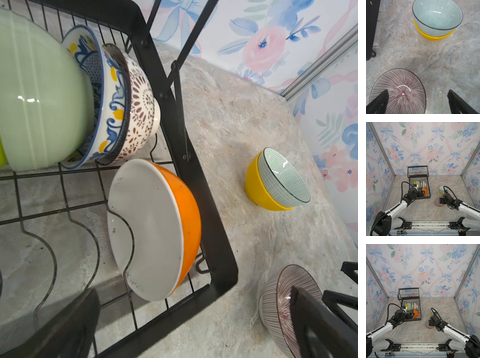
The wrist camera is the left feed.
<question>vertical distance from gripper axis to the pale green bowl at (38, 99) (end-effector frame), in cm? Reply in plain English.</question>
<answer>For the arm to point straight at the pale green bowl at (38, 99), its up/down shift in the gripper's own frame is 7.4 cm up.</answer>
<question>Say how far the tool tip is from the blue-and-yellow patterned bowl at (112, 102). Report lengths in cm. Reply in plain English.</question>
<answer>Measured at the fingertips, my distance to the blue-and-yellow patterned bowl at (112, 102) is 14.5 cm.</answer>
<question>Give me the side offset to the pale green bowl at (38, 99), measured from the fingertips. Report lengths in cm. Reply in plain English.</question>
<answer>I need to move sideways to line up with the pale green bowl at (38, 99), and the move is 10.3 cm to the left.</answer>
